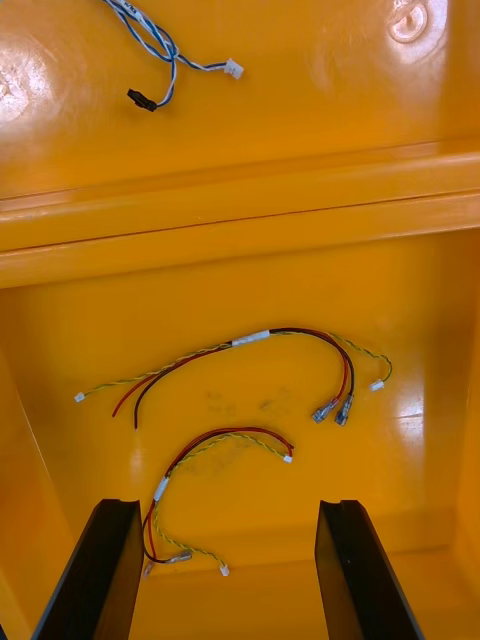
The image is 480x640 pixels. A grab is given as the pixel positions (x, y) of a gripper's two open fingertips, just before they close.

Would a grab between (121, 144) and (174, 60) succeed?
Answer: Yes

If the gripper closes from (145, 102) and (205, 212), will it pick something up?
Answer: No

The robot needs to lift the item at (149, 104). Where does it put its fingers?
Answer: [[134, 130], [157, 77]]

